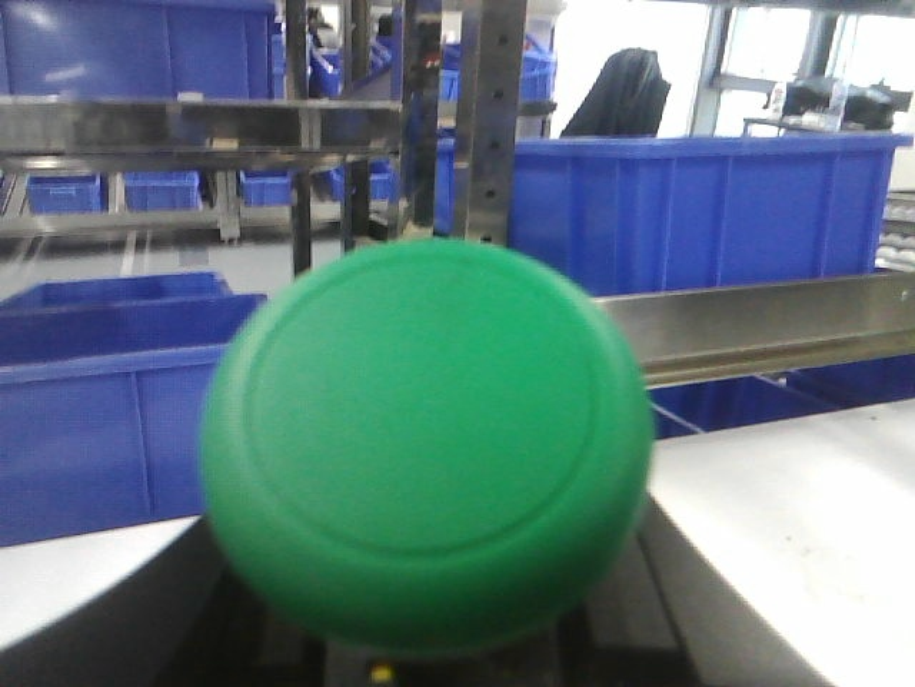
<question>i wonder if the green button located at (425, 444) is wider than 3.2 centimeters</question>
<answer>yes</answer>
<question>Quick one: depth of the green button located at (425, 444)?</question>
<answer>6.9 centimeters</answer>
